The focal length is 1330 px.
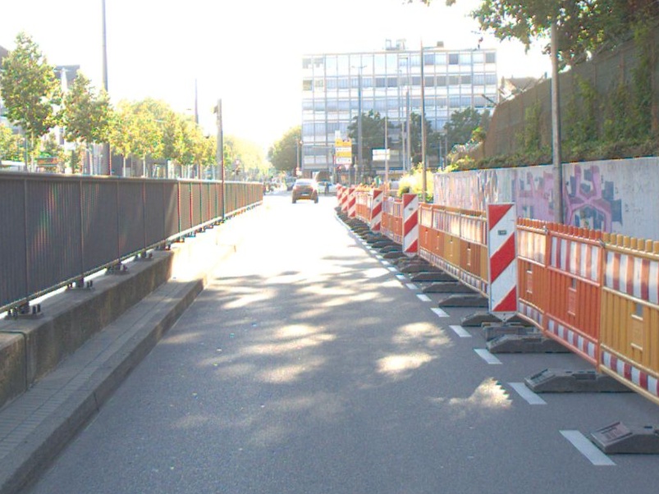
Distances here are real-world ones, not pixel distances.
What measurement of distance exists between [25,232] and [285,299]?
26.1ft

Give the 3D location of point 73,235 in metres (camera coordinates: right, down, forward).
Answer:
(-2.22, -0.09, 11.49)

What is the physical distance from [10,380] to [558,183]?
58.4 feet

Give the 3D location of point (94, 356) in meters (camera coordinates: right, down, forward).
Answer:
(-1.83, 0.81, 10.39)

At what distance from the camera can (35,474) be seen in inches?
258

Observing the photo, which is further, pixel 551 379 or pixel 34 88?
pixel 34 88

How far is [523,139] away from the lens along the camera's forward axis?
129 feet

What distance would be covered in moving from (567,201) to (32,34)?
941 inches

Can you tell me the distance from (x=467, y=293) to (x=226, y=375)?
8.02m

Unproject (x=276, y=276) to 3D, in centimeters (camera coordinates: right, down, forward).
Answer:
(-86, 44, 2138)

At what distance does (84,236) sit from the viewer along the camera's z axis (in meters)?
12.1

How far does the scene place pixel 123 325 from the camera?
41.4ft

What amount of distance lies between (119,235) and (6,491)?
851cm

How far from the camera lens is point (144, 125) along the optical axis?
7325cm

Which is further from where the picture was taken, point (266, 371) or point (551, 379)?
point (266, 371)

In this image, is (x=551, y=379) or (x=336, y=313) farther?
(x=336, y=313)

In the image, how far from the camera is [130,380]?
33.2ft

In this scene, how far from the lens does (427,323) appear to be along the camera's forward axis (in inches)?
561

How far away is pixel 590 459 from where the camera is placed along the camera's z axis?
7375mm

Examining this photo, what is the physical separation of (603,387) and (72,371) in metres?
3.86

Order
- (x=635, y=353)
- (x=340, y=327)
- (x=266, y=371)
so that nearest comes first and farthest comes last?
1. (x=635, y=353)
2. (x=266, y=371)
3. (x=340, y=327)

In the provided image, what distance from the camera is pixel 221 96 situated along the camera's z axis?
33575 millimetres

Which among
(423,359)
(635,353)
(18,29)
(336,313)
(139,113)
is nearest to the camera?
(635,353)
